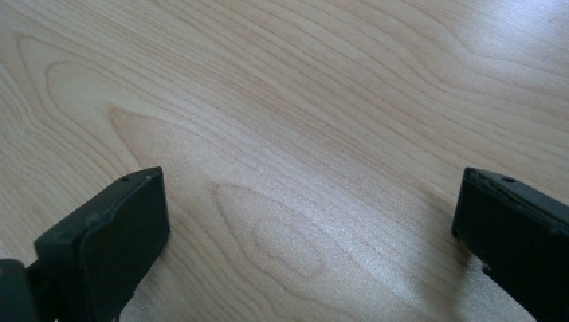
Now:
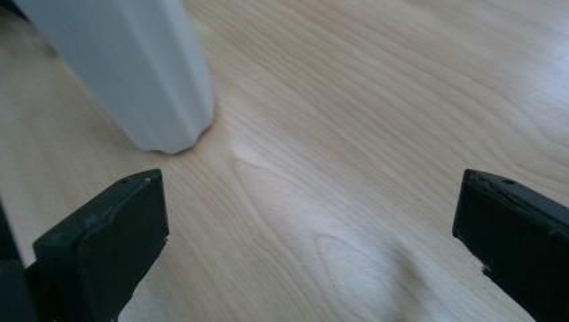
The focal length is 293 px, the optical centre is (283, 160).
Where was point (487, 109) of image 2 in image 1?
[409, 27]
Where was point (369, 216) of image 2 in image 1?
[280, 157]
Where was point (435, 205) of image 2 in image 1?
[355, 135]
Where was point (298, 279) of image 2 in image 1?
[194, 242]
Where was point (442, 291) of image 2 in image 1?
[365, 229]
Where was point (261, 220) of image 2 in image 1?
hidden
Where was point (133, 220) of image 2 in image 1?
on the gripper
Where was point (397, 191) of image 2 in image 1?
[312, 124]
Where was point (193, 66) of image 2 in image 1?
out of view
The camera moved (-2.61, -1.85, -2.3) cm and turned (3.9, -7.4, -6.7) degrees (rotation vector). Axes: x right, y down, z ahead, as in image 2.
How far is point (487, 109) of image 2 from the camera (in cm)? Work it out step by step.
Same point in image 1: (409, 27)
Lens distortion: small
Corrected for the turn = (409, 27) rotated by (-3.9, 7.4, 6.7) degrees = (467, 60)
Shift in y = 60 - 109 = -49 px
Pixels from centre = 60 - 160 = -100 px
Depth = (focal length * move down - pixels from centre * move ahead) / shift = (293 * (-1.85) - (-100) * (-2.3)) / (-49) = (-542.05 - 230) / (-49) = -772.05 / (-49) = 15.8 cm
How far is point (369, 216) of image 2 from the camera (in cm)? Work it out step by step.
Same point in image 1: (280, 157)
Lens distortion: small
Corrected for the turn = (280, 157) rotated by (-3.9, 7.4, 6.7) degrees = (317, 179)
Shift in x = 317 - 369 = -52 px
Pixels from centre = 317 - 283 = 34 px
Depth = (focal length * move right - pixels from centre * move ahead) / shift = (293 * (-2.61) - 34 * (-2.3)) / (-52) = (-764.73 - (-78.2)) / (-52) = -686.53 / (-52) = 13.2 cm
